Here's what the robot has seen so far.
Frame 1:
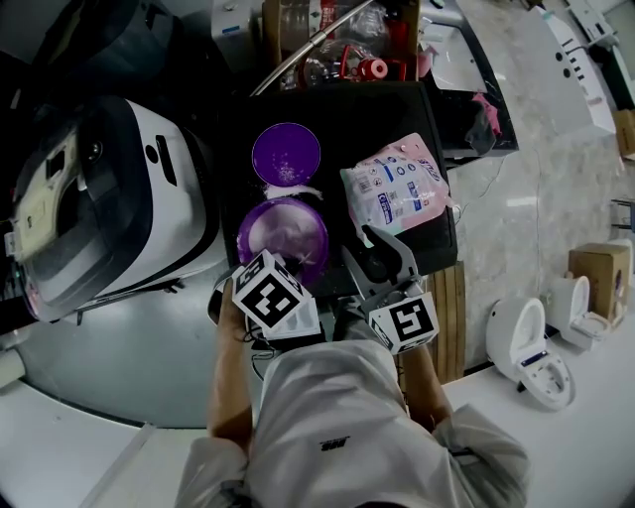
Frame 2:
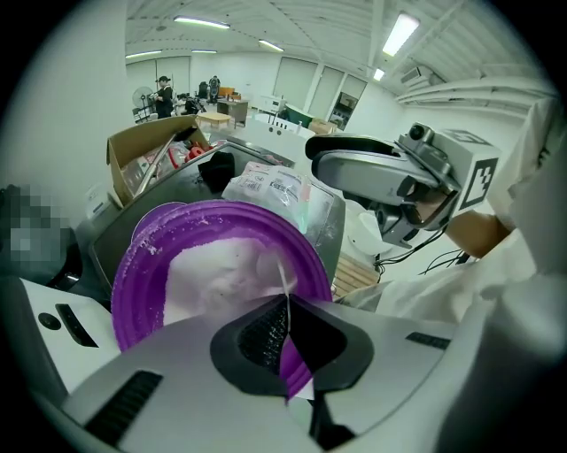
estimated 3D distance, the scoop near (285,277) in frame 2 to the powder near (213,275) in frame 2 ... 85 millimeters
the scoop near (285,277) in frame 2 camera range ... 129 millimeters
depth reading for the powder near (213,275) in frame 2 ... 142 millimeters
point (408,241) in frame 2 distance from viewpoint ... 150 millimeters
